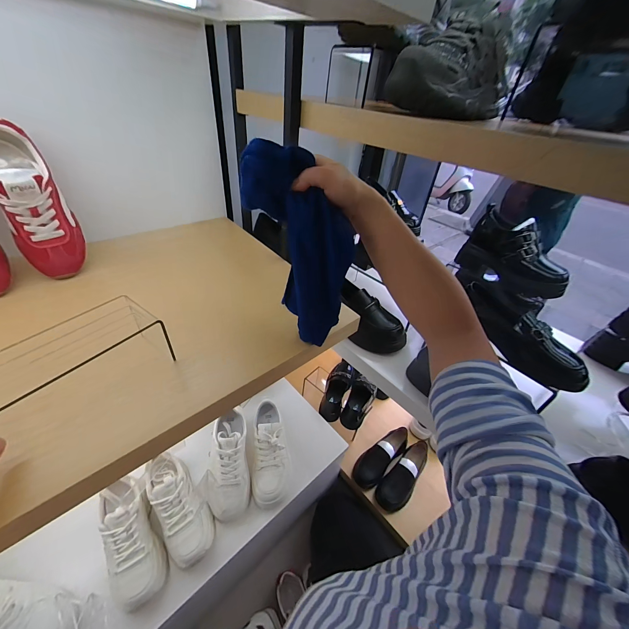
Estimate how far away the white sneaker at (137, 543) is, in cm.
52.7
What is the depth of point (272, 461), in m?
0.634
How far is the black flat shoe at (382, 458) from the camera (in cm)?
88.0
